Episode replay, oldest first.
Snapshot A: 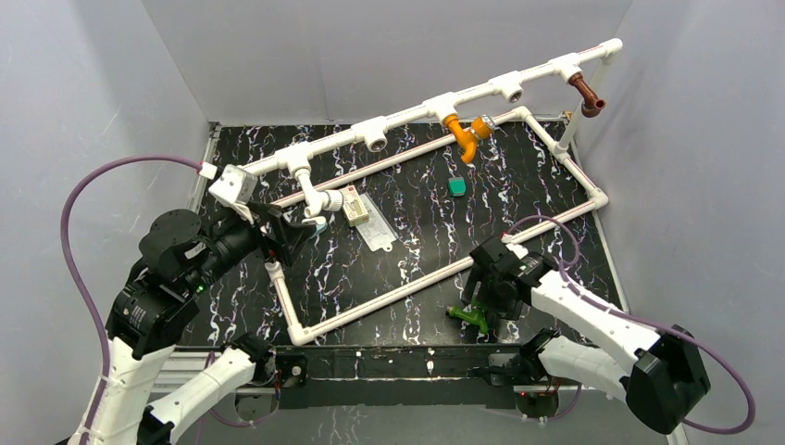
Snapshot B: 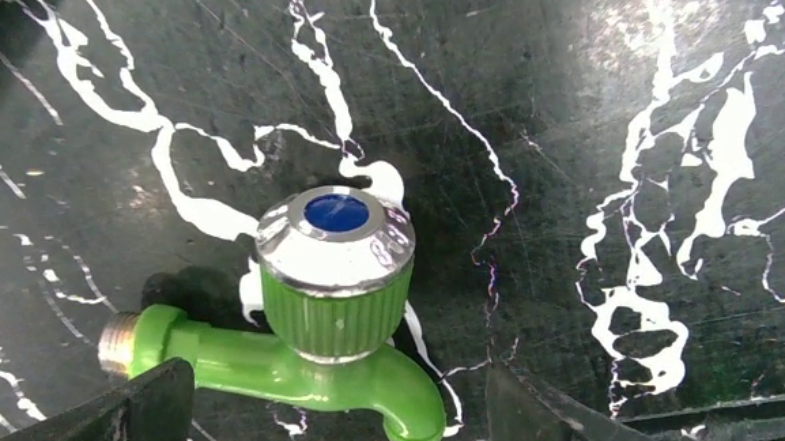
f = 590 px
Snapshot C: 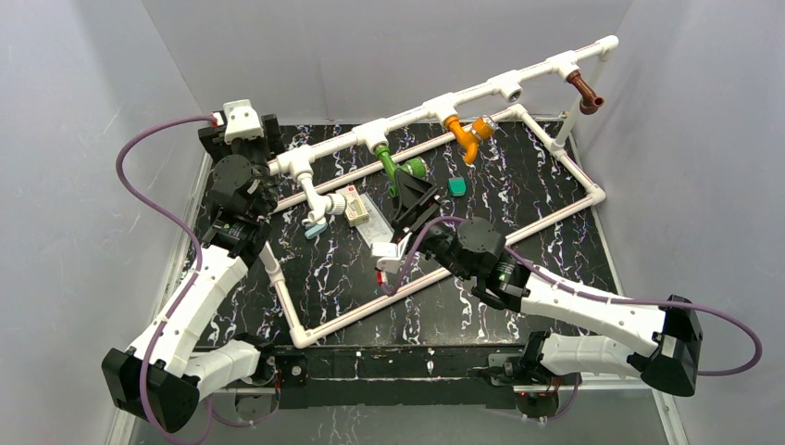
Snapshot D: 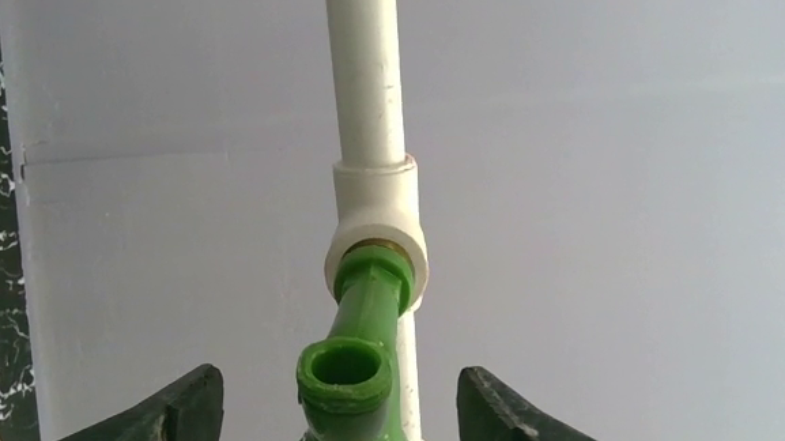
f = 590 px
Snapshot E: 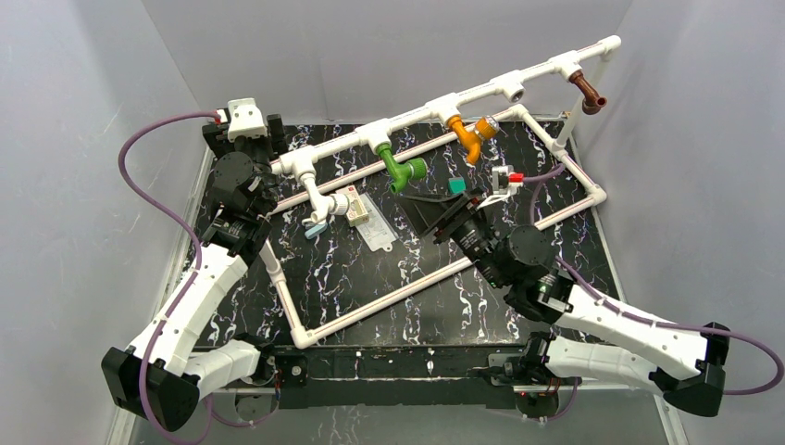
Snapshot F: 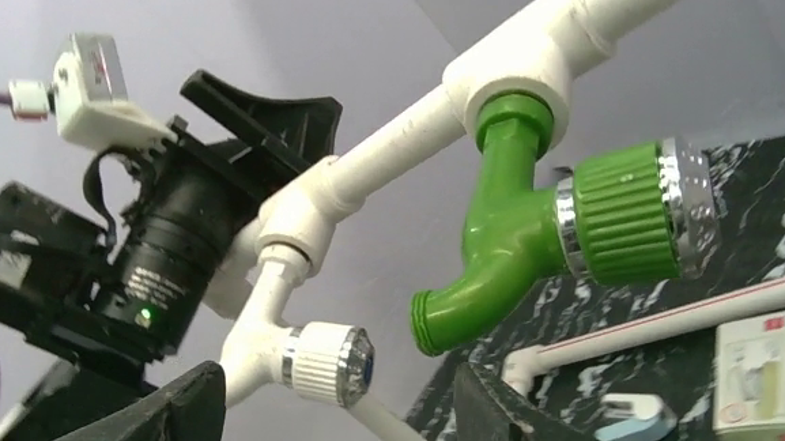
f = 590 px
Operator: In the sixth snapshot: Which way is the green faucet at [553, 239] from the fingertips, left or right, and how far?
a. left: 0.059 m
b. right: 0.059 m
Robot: b
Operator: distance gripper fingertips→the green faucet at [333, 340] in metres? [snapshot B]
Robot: 0.011 m
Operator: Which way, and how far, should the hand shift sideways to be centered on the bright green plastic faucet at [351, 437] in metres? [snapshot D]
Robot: Right: 0.004 m
